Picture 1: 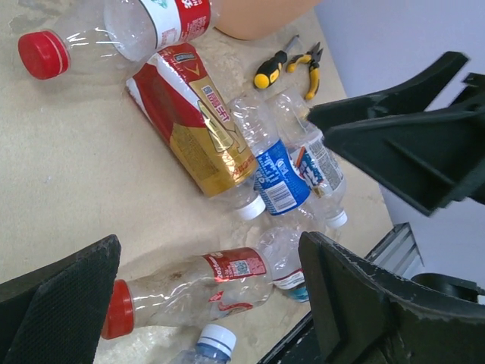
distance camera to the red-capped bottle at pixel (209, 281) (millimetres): 265
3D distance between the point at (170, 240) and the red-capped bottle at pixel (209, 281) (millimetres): 68
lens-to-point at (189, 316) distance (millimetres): 273
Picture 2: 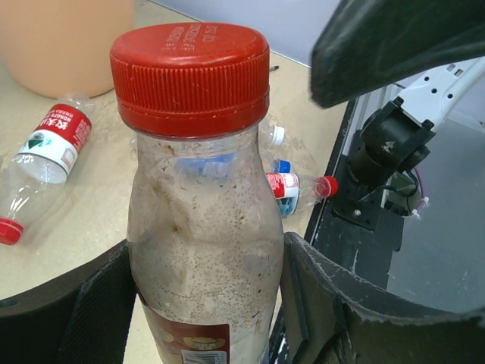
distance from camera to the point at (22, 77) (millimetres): 478
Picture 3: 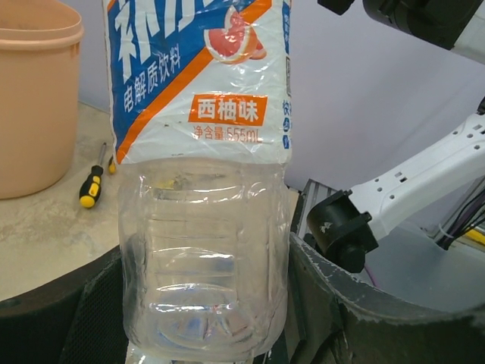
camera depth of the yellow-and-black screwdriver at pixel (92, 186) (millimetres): 505
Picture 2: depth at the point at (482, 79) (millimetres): 650
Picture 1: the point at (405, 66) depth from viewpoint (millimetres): 648
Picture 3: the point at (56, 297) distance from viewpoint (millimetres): 76
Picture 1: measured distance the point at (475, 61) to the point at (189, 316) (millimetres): 629
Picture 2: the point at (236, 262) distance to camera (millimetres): 105
